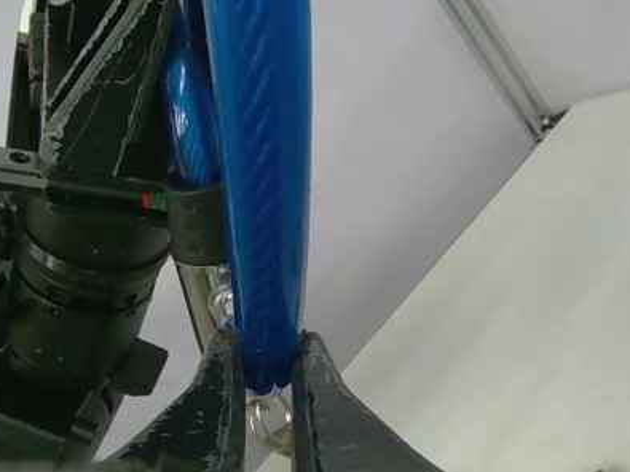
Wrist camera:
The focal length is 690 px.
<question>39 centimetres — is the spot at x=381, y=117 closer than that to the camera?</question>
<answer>no</answer>
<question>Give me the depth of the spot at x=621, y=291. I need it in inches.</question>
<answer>Somewhere near 22.4 inches.</answer>
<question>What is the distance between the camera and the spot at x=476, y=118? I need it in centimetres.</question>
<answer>Looks like 95.5 centimetres.</answer>
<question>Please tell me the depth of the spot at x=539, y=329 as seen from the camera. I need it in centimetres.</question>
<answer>59.7 centimetres.</answer>
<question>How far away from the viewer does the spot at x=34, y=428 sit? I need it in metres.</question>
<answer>About 0.273 metres.</answer>
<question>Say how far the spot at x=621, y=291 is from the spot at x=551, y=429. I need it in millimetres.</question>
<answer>Close to 141 millimetres.</answer>
